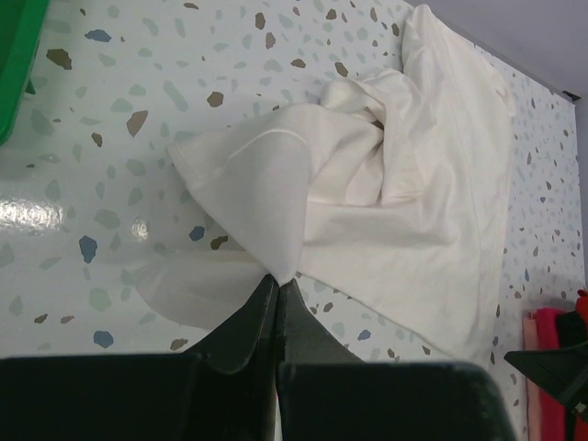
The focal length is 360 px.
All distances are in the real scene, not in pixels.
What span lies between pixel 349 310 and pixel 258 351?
34.4 centimetres

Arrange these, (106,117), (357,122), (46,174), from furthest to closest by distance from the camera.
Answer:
1. (357,122)
2. (106,117)
3. (46,174)

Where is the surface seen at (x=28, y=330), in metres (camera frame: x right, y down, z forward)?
(-0.200, 0.079, 0.261)

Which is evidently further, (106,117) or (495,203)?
(495,203)

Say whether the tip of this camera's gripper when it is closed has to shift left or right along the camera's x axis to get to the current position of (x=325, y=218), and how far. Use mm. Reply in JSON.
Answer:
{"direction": "right", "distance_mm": 35}

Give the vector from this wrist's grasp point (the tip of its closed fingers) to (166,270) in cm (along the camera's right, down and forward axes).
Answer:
(-10.2, 1.4, 14.7)

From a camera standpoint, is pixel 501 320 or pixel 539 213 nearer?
pixel 501 320

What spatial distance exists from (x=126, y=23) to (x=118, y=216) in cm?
17.6

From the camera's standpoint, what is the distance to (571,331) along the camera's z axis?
0.53m

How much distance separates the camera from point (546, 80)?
2.319 feet

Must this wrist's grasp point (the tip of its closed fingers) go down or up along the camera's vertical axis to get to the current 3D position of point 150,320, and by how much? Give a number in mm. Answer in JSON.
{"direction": "down", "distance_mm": 58}

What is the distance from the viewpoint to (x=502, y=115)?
602 mm

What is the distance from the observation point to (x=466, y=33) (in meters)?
0.58

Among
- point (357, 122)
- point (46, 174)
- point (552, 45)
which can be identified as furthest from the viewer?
point (552, 45)

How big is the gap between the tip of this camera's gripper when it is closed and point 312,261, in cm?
24.2

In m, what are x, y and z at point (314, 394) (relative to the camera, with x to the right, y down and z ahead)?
(0.001, 0.015, 0.031)

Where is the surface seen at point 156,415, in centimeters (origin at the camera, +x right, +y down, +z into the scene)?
(-1.2, 1.6, 3.0)

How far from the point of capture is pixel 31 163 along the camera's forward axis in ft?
0.90

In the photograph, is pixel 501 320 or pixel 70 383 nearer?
pixel 70 383

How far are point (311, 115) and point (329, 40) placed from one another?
0.575 ft

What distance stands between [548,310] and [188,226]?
0.56m

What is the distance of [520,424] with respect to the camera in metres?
0.54

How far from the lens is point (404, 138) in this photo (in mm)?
423

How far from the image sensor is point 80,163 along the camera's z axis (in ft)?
0.95

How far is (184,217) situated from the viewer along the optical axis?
1.070 feet

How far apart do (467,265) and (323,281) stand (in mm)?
252

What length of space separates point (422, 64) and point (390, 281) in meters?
0.29
